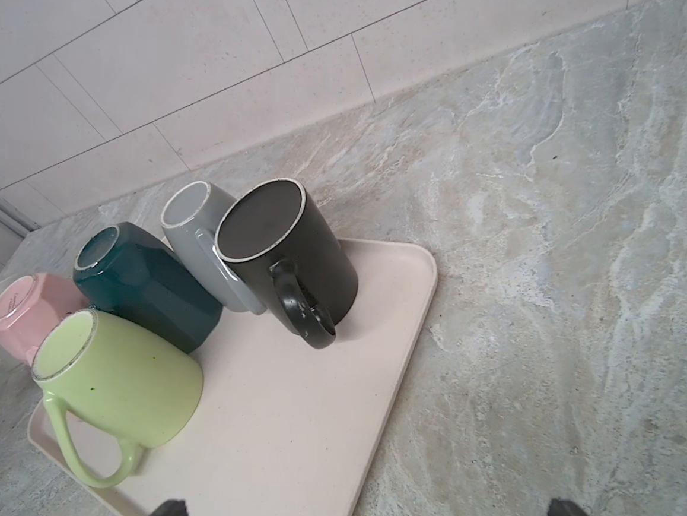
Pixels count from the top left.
Q1. If the handle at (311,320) tows the green mug at (109,373) behind it, which way is the pair heading in the image, left or right?
A1. Right.

Q2. Starting above the black mug at (275,241), does the gripper need to move left in the image to reach the green mug at (109,373)?
A2. Yes.

